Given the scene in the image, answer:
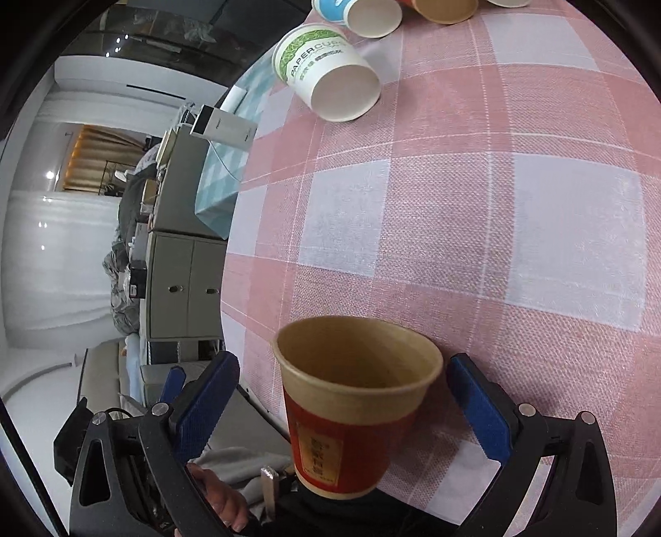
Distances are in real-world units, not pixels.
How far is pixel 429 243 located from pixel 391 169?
55mm

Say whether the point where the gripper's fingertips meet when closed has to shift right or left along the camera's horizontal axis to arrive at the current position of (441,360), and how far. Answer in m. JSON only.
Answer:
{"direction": "right", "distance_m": 0.040}

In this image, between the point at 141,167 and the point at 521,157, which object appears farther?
the point at 141,167

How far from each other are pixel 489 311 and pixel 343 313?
0.298 feet

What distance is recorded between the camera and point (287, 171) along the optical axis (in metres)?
0.218

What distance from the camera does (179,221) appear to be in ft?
2.635

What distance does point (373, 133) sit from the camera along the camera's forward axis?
0.507 ft

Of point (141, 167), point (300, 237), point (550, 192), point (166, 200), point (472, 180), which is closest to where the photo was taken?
point (550, 192)

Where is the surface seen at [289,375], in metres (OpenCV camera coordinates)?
(-0.018, 0.031, 0.082)

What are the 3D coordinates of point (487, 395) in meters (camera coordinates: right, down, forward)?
(0.054, 0.040, 0.076)

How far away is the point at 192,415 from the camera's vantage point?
0.067m

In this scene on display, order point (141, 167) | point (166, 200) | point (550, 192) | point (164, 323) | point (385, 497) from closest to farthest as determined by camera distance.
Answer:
point (550, 192) < point (385, 497) < point (166, 200) < point (164, 323) < point (141, 167)

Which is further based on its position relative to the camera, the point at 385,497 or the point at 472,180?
the point at 385,497

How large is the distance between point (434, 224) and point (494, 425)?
0.329 ft

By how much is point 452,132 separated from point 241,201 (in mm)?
251

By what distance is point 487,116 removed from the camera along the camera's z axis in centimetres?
10.1

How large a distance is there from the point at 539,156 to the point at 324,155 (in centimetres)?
15.7

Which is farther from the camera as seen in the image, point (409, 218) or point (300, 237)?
point (300, 237)

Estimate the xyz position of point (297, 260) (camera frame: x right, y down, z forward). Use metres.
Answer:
(-0.035, -0.020, 0.198)

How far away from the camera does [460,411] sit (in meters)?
0.108

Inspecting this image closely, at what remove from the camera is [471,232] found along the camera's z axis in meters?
0.112

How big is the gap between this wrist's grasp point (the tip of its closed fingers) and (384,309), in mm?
36

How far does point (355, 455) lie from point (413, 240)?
4.32 inches

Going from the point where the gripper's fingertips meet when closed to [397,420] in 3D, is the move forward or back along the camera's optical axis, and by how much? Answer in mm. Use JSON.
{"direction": "back", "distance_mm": 47}

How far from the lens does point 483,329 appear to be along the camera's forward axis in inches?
4.15

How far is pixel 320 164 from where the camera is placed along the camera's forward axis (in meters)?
0.188

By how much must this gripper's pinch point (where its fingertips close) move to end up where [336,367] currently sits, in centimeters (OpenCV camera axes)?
(-0.4, 0.9, 0.6)
